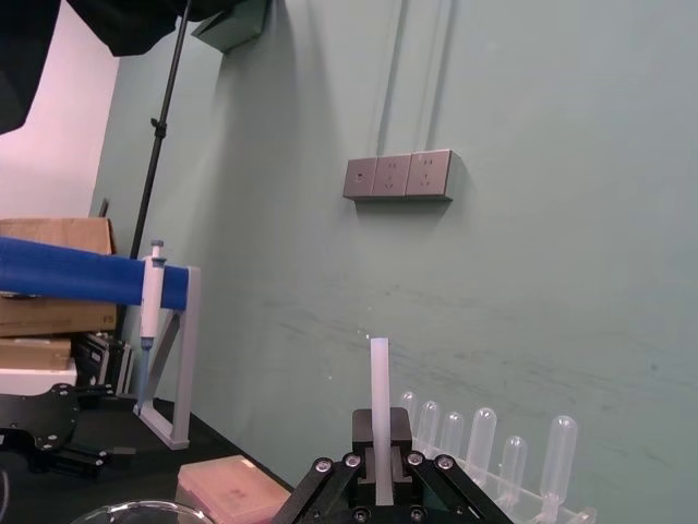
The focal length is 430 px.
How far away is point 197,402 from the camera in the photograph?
4.246 ft

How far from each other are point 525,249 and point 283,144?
2.460 feet

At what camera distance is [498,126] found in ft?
2.49

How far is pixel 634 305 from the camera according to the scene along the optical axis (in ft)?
1.93

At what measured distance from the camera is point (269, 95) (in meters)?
1.26

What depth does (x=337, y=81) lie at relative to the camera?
3.518ft

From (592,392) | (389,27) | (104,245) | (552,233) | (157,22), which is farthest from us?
(104,245)

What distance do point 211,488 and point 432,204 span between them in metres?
0.60

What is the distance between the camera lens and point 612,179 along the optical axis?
0.63m

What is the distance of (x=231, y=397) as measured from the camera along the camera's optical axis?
1181 millimetres

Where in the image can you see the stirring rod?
(377, 392)

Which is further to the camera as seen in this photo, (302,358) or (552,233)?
(302,358)

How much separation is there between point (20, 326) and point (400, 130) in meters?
1.53

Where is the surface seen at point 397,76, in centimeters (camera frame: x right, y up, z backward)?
(9.7, 42.2, -94.0)

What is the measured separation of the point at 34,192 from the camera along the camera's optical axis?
211.4 cm

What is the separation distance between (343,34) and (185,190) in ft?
2.65

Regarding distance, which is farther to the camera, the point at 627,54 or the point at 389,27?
the point at 389,27

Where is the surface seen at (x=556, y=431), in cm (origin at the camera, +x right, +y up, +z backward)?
(12.3, -9.9, -25.8)
